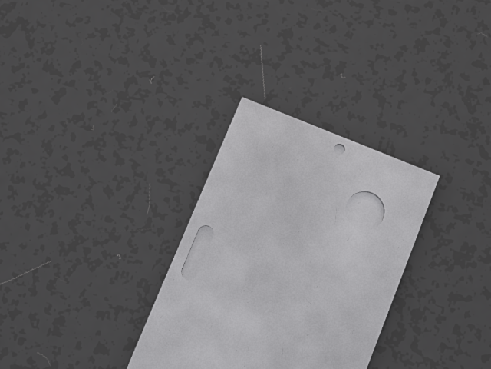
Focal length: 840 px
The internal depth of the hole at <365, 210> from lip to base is 4 mm.
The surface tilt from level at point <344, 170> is 0°.
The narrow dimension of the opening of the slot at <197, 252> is 10 mm.
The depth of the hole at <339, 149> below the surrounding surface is 3 mm.
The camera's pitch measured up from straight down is 9°.
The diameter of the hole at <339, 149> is 7 mm.
